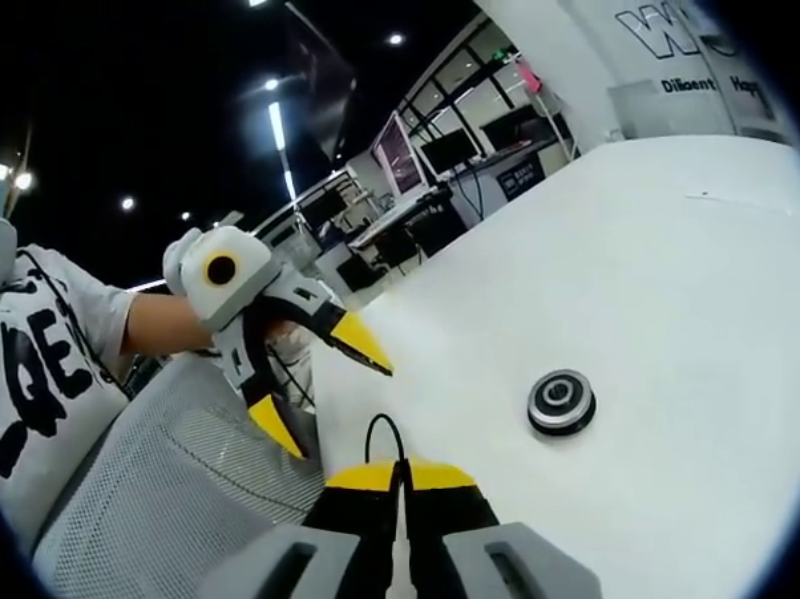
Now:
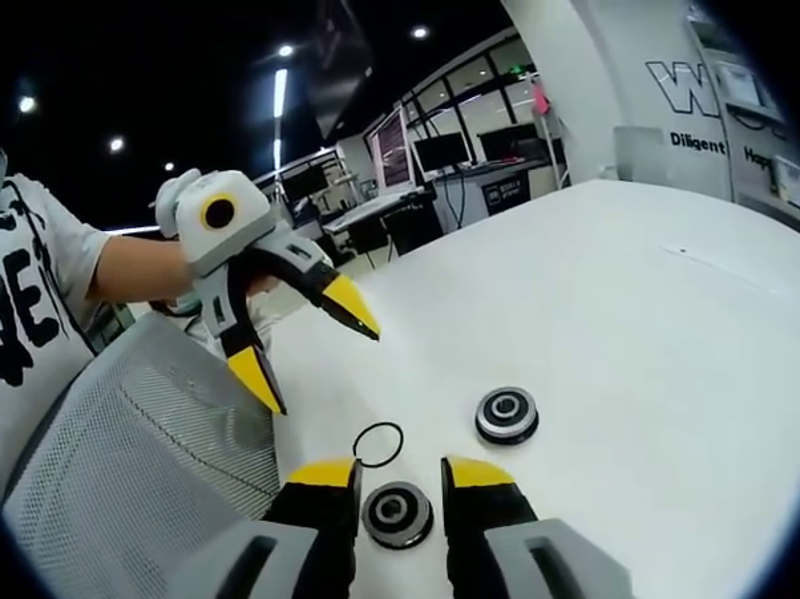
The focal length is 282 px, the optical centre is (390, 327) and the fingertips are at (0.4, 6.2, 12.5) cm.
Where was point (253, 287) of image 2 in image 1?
[272, 332]
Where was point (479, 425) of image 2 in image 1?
[532, 418]
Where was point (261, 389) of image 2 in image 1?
[281, 436]
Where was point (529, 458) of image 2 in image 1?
[588, 446]
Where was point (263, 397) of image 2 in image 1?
[285, 443]
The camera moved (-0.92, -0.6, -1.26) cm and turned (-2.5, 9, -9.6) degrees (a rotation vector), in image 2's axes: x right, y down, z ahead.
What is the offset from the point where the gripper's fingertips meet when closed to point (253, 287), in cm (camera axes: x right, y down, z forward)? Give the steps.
Match in image 1: (272, 332)
Lens distortion: too large to triangulate
Depth by eye ≈ 23.2 cm
Right of the camera ≈ -12.4 cm
Down from the camera ≈ -3.6 cm
Offset = (right, down, depth) − fingertips = (-12.4, -3.6, 23.2) − (0.4, 6.2, 12.5) = (-12.8, -9.8, 10.7) cm
Between the fingers? no
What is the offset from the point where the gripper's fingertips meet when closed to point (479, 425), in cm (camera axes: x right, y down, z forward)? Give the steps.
Match in image 1: (532, 418)
Lens distortion: too large to triangulate
Depth by eye ≈ 17.7 cm
Right of the camera ≈ 6.0 cm
Down from the camera ≈ 6.7 cm
Offset = (right, down, depth) − fingertips = (6.0, 6.7, 17.7) − (0.4, 6.2, 12.5) = (5.6, 0.5, 5.2) cm
Between the fingers? no
